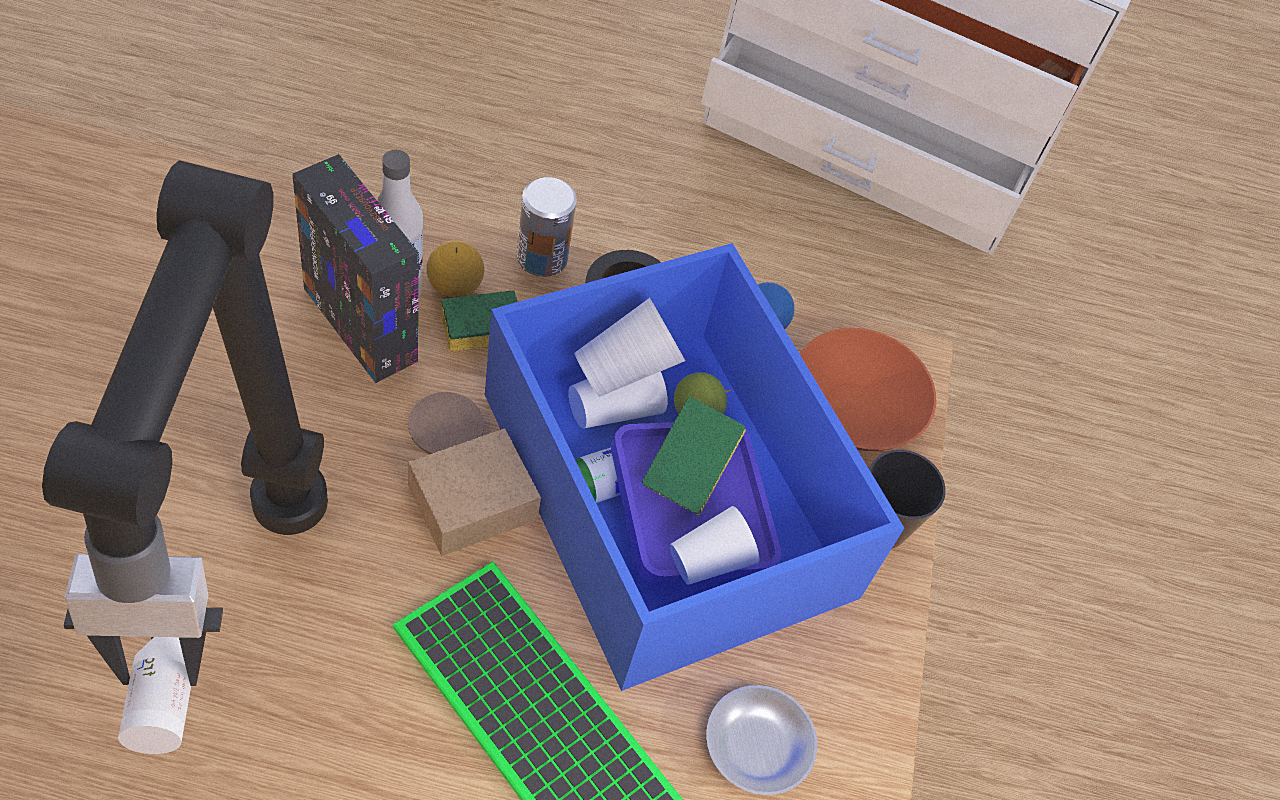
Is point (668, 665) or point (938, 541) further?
point (938, 541)

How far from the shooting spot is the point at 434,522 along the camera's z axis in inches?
59.33

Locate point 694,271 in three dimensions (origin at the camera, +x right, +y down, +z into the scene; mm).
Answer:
(63, -149, 1612)

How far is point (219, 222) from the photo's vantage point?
3.379 feet

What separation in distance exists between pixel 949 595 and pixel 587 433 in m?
0.967

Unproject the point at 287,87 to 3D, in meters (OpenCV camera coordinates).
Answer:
(-0.707, -0.627, 2.786)

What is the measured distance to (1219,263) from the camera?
2.874 m

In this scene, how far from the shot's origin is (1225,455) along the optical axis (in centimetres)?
260.1

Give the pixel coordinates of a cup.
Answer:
(715, 548)

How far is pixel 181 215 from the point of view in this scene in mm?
1031

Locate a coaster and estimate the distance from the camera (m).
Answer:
(444, 421), 1.625 m

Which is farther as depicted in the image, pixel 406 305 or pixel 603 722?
pixel 406 305

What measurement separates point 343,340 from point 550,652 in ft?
1.550

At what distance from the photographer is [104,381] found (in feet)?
5.236

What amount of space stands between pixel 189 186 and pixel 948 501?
5.617 feet

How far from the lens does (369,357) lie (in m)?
1.616

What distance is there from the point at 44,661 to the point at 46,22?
1.821 meters

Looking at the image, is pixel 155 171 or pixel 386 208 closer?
pixel 386 208

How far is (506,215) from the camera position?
2681 mm
